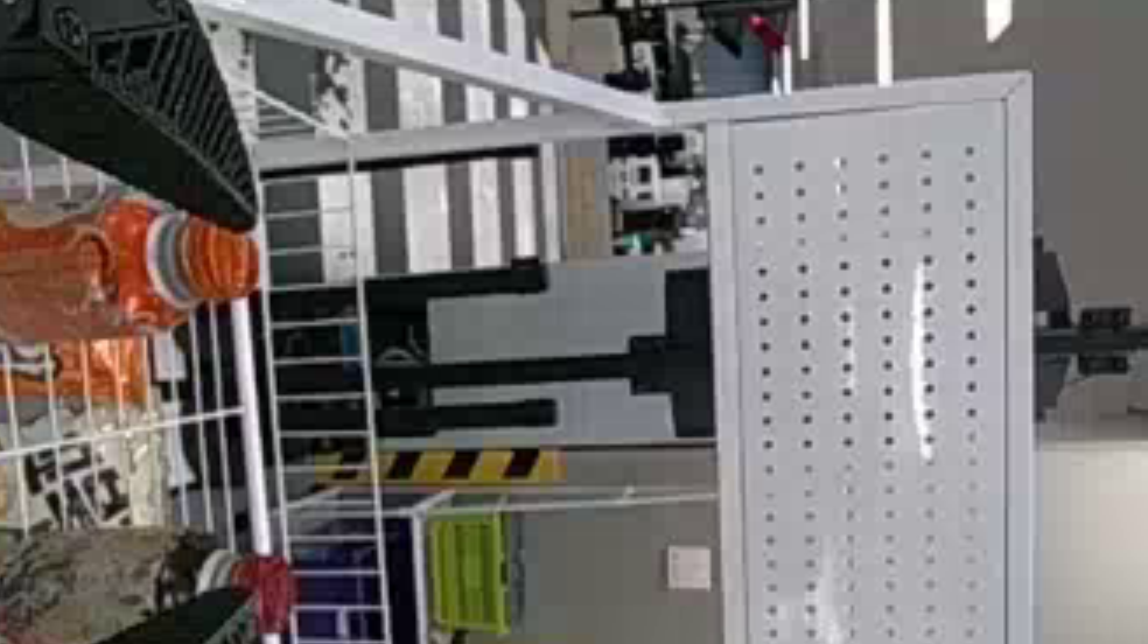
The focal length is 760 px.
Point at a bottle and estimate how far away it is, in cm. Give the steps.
Position in the image: (64, 271)
Edges: (87, 199), (100, 339)
Apparent size = √((100 - 87)² + (339 - 199)²) = 141 px
True size ≈ 5.9 cm
Distance = focal length · true size / apparent size = 760 · 5.9 / 141 = 31.8 cm
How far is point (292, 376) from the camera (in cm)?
211.3
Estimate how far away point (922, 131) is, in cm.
45.2
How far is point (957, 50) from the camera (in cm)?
432.9
